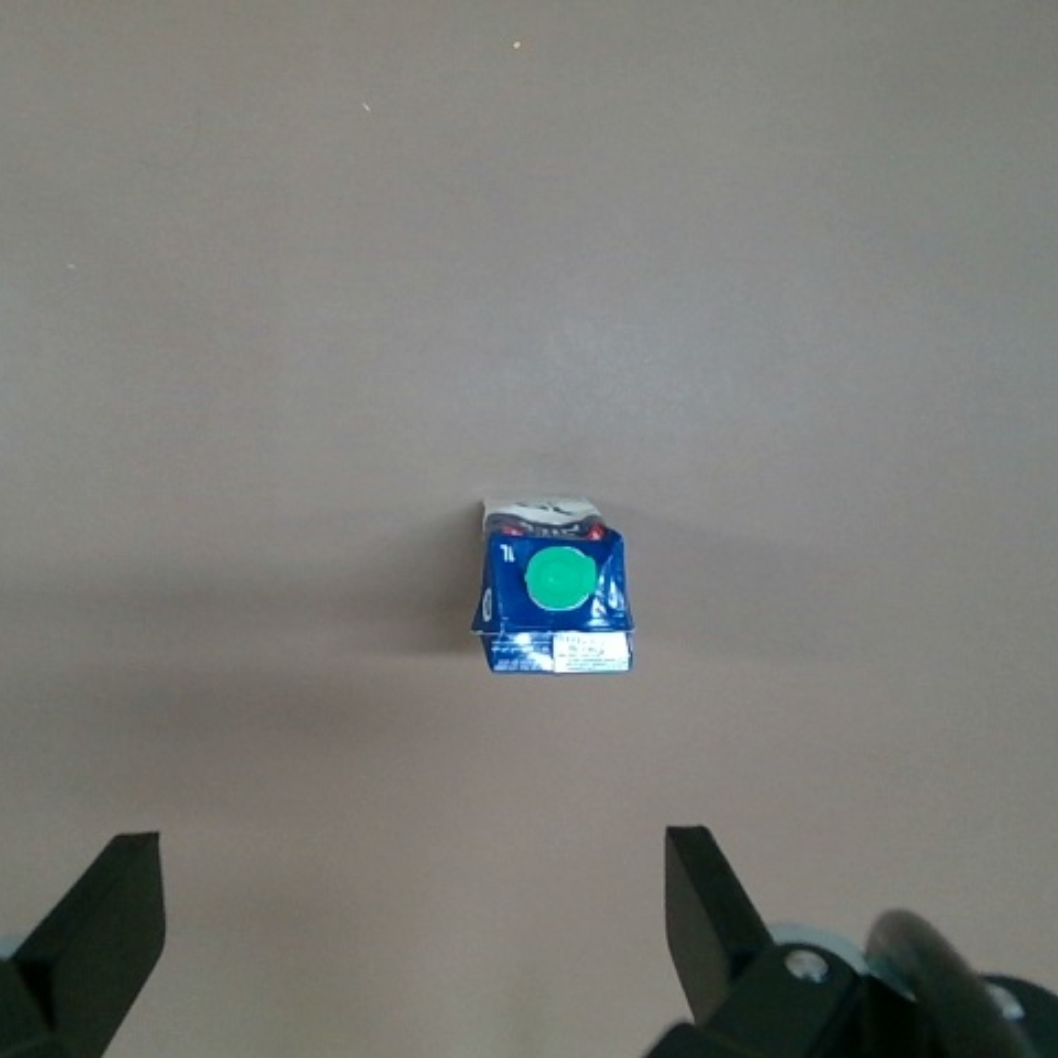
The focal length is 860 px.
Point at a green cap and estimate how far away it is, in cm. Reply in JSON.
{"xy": [560, 578], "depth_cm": 43.2}
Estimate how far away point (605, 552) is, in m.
0.438
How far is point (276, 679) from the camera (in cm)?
63.2
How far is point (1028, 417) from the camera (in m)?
0.627
